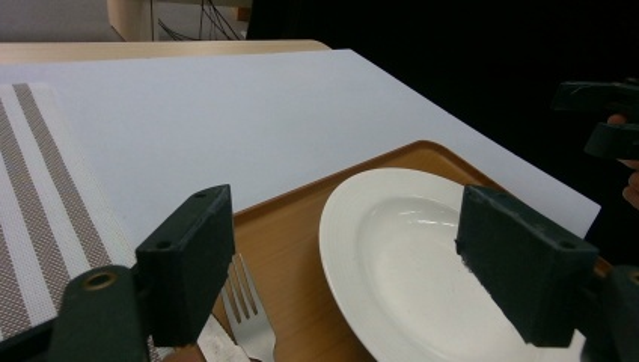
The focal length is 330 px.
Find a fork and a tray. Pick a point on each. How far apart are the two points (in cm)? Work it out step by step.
Fork: pixel (252, 328), depth ≈ 20.3 cm
Tray: pixel (276, 225), depth ≈ 27.3 cm
Offset across the image ≈ 5.5 cm
Depth offset = 27.3 − 20.3 = 7.0 cm
Total distance = √(offset across the image² + depth offset²) = √(5.5² + 7.0²) = 8.9 cm
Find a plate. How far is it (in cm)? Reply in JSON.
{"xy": [422, 312], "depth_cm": 24.0}
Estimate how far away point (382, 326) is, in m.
0.197
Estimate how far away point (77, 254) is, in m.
0.212
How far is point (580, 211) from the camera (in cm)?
42.9
